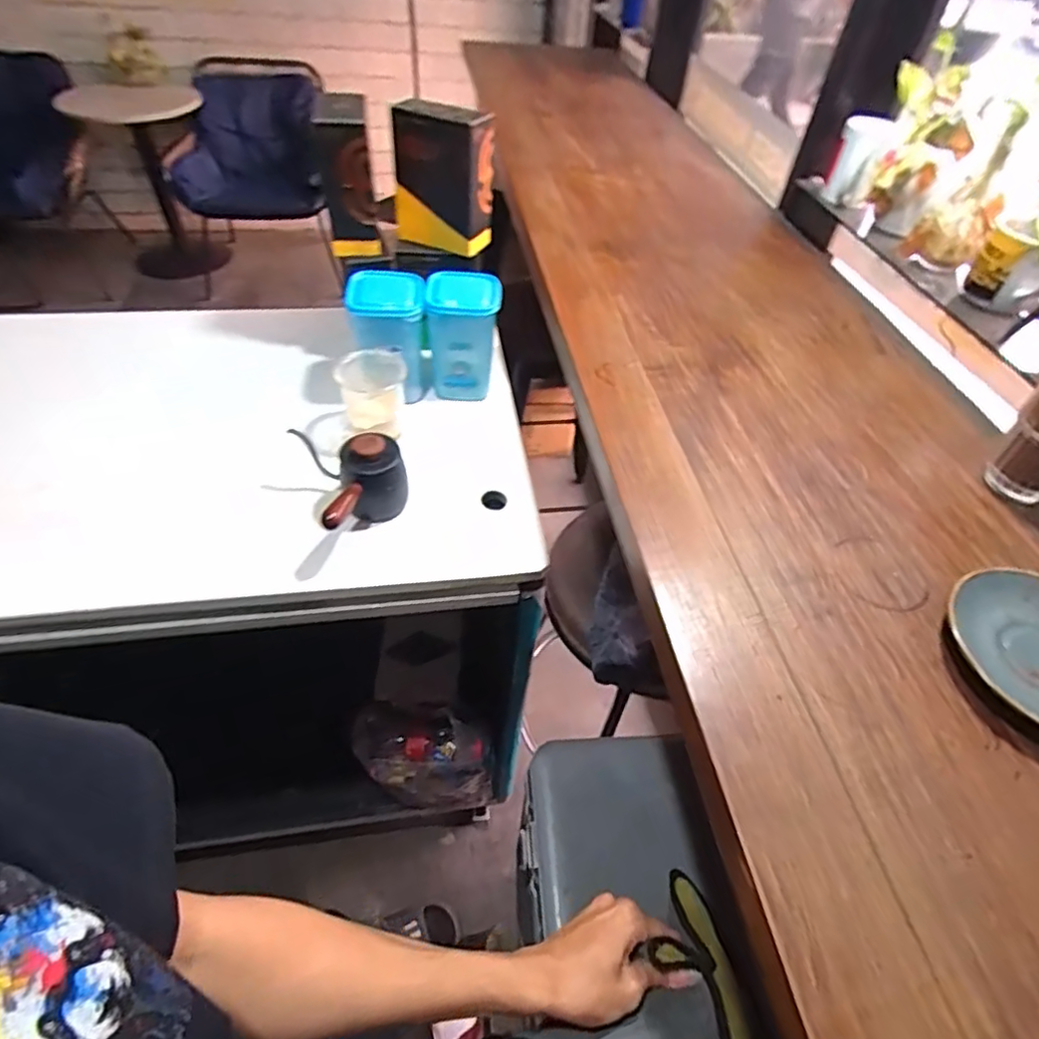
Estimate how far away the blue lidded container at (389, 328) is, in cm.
82.3
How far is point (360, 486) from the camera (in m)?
0.649
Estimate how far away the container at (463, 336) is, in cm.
84.6
